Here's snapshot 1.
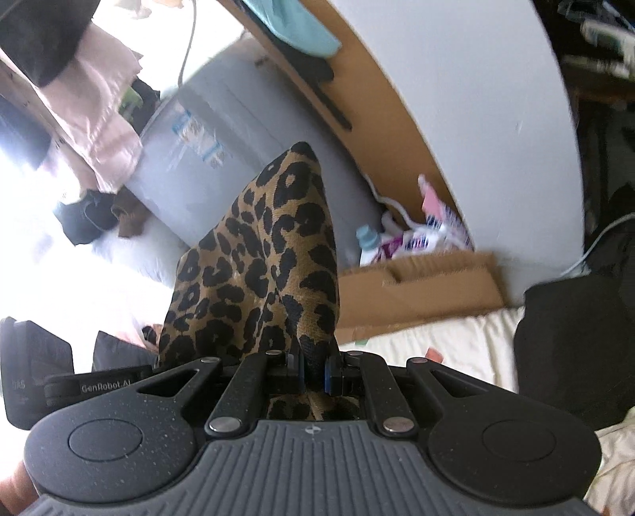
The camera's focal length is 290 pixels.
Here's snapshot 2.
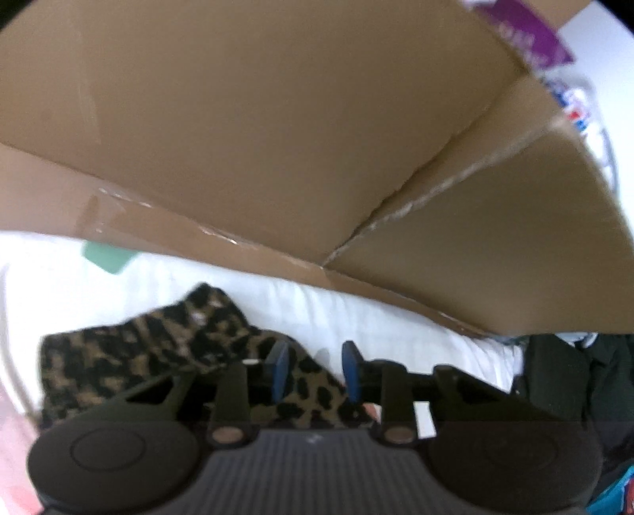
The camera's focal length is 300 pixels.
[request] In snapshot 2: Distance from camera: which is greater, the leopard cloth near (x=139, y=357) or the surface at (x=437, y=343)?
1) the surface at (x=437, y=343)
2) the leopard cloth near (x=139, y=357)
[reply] 1
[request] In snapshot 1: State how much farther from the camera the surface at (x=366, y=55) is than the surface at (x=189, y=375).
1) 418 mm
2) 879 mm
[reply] 1
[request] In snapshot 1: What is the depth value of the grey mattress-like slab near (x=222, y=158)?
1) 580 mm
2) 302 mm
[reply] 1
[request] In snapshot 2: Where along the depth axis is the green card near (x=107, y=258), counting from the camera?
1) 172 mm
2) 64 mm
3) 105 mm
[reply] 1
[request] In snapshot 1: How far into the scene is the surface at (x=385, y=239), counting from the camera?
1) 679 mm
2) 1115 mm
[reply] 1
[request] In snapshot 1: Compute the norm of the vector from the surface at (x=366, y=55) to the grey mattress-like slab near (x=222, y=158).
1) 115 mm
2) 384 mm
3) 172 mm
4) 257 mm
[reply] 2
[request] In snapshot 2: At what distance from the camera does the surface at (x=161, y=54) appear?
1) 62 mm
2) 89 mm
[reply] 2
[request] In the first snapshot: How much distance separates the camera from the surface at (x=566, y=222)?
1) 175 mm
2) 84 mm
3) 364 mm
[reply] 3
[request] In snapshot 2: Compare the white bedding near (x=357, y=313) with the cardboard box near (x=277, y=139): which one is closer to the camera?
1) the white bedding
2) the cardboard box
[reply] 2
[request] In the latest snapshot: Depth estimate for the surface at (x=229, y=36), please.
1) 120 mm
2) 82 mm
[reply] 2
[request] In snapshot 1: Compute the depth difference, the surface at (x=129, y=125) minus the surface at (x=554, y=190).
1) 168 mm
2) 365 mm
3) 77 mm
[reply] 1
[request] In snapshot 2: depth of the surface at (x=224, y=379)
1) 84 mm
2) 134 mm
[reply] 1
